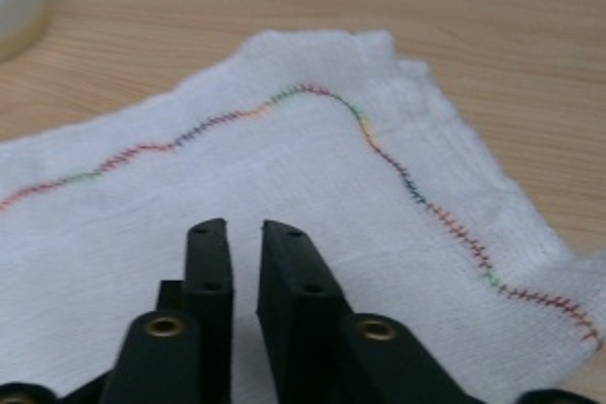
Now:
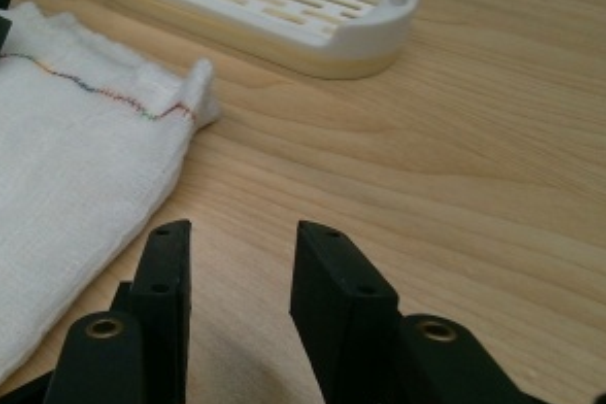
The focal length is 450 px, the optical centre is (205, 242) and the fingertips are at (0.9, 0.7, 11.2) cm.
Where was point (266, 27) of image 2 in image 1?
out of view
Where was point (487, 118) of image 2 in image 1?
[110, 75]
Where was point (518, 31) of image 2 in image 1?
out of view
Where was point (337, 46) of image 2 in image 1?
out of view
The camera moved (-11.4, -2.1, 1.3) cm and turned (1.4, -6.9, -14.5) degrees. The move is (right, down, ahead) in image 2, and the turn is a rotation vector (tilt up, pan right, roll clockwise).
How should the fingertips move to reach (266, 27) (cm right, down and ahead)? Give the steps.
Match in image 1: out of view, so can't triangulate
Depth ≈ 20.1 cm
Right of the camera = (x − centre x) × depth / focal length = (266 − 205) × 20.1 / 450 = 2.7 cm
Down from the camera = (y − centre y) × depth / focal length = (27 − 242) × 20.1 / 450 = -9.6 cm
From the fingertips = (right, down, depth) − fingertips = (2.7, -9.6, 20.1) − (0.9, 0.7, 11.2) = (1.8, -10.3, 8.9) cm
Is that point where the fingertips would close? no
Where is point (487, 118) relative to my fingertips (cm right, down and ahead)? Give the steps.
Match in image 1: (110, 75)
Lens distortion: small
With the camera's turn undone = (110, 75) rotated by (-1.4, 6.9, 14.5) degrees = (208, 78)
Shift in x = 208 − 487 = -279 px
Pixels from centre = 208 − 205 = 3 px
Depth = (focal length × move right − pixels from centre × move ahead) / shift = (450 × (-11.4) − 3 × 1.3) / (-279) = (-5130 − 3.9) / (-279) = -5133.9 / (-279) = 18.4 cm
Right of the camera ≈ 11.7 cm
Down from the camera ≈ -5.1 cm
From the fingertips = (right, down, depth) − fingertips = (11.7, -5.1, 18.4) − (0.9, 0.7, 11.2) = (10.8, -5.8, 7.2) cm
Is that point where the fingertips would close? no
